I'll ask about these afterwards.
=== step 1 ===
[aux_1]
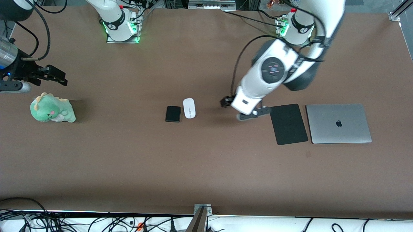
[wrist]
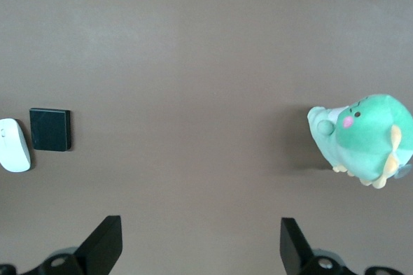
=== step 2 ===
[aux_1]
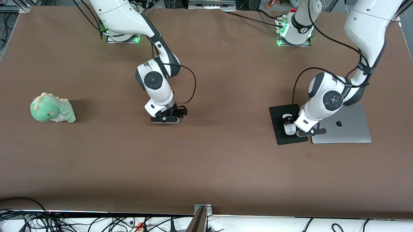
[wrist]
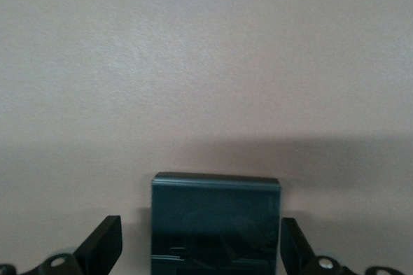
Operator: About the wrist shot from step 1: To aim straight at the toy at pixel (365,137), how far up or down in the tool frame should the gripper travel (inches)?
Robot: up: 0.8
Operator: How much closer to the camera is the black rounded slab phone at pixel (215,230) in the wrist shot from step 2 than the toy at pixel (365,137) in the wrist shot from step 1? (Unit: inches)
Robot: 8.2
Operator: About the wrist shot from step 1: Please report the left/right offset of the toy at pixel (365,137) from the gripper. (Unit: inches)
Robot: right: 8.2
